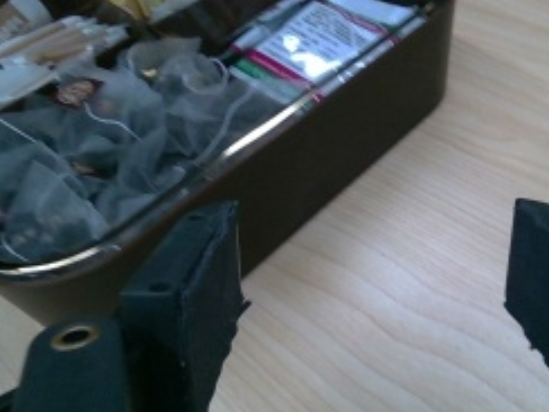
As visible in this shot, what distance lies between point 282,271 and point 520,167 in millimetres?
129

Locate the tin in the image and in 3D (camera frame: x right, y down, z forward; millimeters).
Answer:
(352,86), at (33, -50, 202)

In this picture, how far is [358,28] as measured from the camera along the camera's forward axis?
237mm

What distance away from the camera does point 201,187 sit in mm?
176

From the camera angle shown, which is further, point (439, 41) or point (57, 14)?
point (57, 14)

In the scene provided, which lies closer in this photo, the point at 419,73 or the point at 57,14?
the point at 419,73

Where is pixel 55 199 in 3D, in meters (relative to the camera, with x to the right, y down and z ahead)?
(-0.083, -0.003, 0.197)

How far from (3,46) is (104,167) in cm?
15.8

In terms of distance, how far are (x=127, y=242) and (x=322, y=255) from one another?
90 mm

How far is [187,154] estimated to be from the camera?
8.24 inches

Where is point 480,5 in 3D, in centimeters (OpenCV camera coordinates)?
(14.3, -13.9, 32.2)

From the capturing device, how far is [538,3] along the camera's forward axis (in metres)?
0.314

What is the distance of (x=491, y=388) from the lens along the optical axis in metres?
0.173

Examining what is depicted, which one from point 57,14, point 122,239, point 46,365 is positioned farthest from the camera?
point 57,14

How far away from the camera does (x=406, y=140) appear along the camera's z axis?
0.257 m

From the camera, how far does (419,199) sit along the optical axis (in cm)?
23.2

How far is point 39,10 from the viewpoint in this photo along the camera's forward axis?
12.75 inches

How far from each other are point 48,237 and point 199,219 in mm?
113
